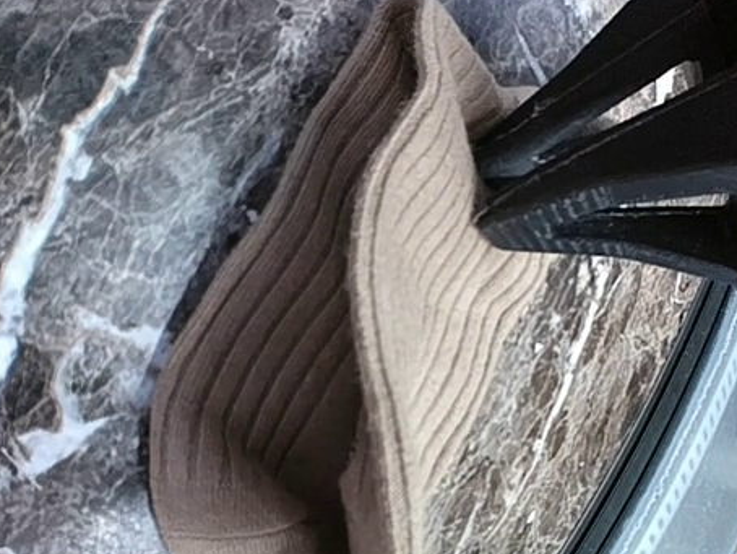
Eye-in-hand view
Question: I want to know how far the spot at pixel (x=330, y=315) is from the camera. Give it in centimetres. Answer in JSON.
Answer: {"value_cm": 11.2}

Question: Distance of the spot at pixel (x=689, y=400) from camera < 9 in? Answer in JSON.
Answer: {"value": false}

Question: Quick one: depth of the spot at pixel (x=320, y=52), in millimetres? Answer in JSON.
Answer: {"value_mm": 112}

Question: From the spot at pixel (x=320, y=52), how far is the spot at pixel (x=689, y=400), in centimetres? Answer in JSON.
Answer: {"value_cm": 27.7}

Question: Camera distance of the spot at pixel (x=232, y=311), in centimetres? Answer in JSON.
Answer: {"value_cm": 10.6}

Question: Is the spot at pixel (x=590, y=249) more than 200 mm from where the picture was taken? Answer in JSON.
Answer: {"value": false}

